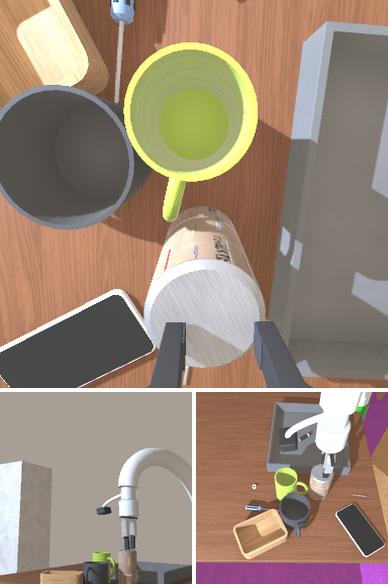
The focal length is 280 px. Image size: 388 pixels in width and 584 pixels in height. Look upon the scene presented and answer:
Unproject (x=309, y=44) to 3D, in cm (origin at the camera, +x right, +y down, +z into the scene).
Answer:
(9.1, -11.8, 21.7)

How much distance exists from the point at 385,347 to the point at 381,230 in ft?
0.403

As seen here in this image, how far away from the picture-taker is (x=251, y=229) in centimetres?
26.4

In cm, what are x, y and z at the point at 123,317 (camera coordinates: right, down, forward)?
(-7.0, 12.0, 27.5)

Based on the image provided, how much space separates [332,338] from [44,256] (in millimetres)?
299

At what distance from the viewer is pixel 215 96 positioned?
9.33 inches

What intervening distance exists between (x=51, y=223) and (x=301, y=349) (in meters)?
0.253

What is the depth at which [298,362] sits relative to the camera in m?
0.253

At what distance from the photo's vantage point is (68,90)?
16.6cm

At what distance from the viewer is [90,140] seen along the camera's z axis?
24.6 cm

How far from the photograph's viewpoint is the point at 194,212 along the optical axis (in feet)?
0.776

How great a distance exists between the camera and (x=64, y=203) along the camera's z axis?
0.719ft

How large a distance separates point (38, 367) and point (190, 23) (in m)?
0.356

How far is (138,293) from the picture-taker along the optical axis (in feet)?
0.915

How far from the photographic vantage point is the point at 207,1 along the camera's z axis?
0.227m

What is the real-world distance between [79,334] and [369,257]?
29.4 cm

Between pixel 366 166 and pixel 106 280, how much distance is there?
26.7 centimetres

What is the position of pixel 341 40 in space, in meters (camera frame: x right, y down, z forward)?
(0.110, -0.115, 0.206)
